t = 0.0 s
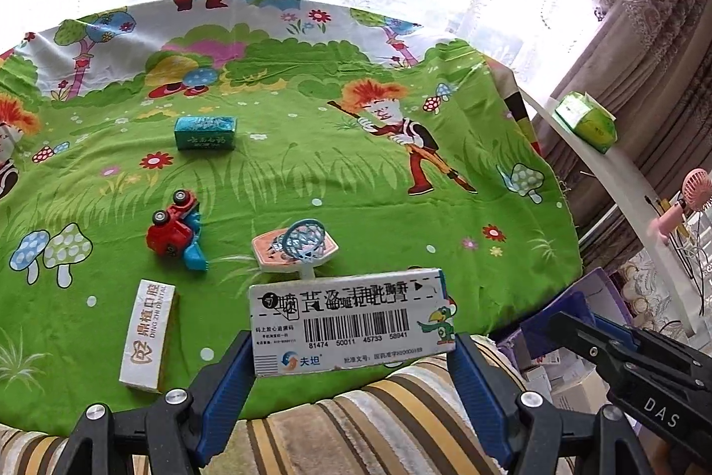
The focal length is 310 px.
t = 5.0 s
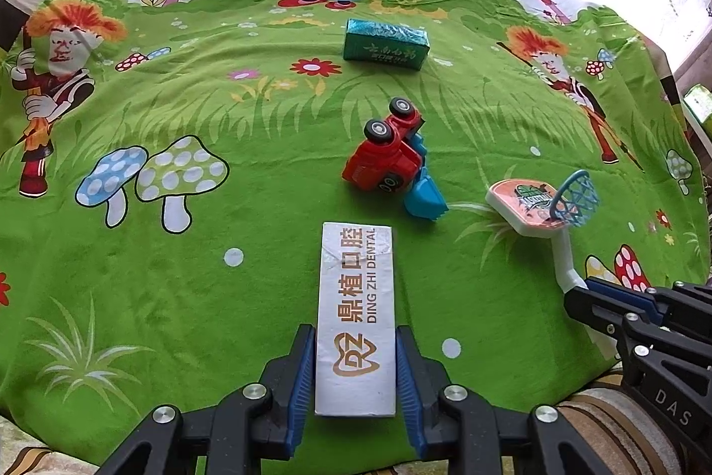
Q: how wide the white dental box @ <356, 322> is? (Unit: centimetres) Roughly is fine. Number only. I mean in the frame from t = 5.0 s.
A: 3
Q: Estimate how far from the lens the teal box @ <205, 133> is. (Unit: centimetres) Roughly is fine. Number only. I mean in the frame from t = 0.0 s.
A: 29
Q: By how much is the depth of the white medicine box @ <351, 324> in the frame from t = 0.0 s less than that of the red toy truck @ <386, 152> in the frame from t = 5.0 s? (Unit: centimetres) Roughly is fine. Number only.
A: 4
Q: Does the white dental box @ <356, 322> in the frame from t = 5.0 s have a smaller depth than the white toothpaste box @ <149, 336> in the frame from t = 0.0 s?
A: Yes
